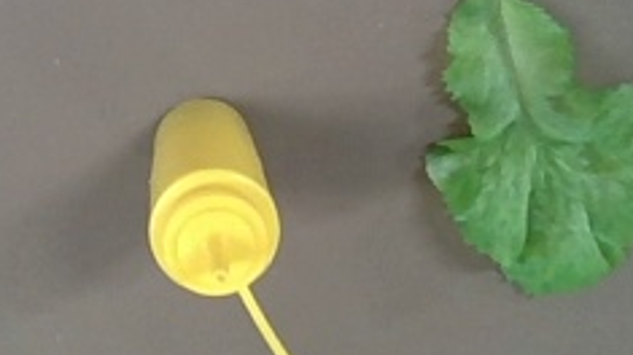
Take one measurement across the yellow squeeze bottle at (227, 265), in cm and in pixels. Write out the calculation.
Physical span ≈ 3.8 cm
Opposite edges: (175, 281), (276, 252)
Span in pixels = sqrt((276 - 175)^2 + (281 - 252)^2) = 105 px
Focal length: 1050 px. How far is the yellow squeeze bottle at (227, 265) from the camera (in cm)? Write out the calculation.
Depth = focal length * physical span / span in pixels = 1050 * 3.8 / 105 = 38.0 cm
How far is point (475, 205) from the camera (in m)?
0.502
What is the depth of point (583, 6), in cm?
50.9
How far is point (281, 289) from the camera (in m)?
0.530
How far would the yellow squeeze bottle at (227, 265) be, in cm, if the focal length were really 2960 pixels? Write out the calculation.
Depth = focal length * physical span / span in pixels = 2960 * 3.8 / 105 = 107.1 cm
